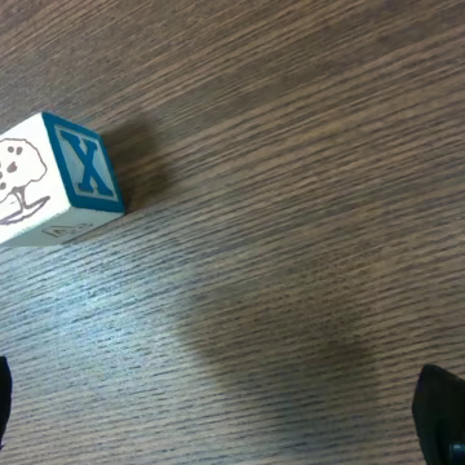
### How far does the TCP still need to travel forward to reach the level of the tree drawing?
1.7 inches

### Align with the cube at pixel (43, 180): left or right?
left

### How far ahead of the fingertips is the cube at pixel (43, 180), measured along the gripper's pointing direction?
1.5 inches

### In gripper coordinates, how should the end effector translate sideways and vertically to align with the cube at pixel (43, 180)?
left 1.9 inches; up 1.4 inches

